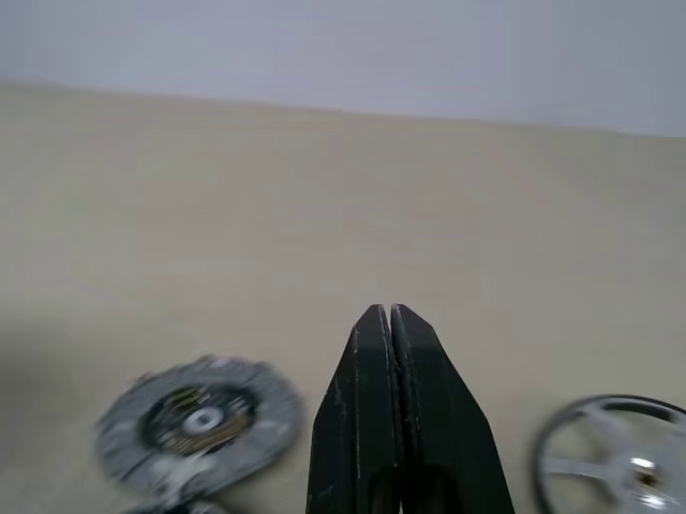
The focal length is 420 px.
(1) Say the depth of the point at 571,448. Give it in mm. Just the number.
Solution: 163
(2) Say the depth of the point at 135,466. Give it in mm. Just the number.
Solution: 150
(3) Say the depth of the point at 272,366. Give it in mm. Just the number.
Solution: 193
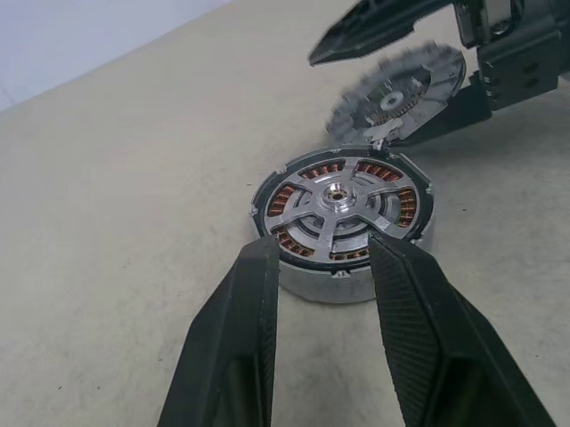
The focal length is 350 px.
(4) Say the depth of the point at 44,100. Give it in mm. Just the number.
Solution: 508
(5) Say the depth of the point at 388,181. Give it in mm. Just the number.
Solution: 184
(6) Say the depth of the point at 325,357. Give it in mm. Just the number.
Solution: 148
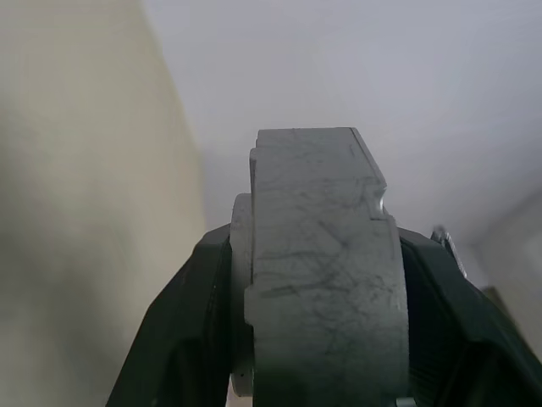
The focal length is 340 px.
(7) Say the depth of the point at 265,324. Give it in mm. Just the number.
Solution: 60
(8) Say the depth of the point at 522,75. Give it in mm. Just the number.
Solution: 758
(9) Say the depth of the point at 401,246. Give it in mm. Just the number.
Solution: 76
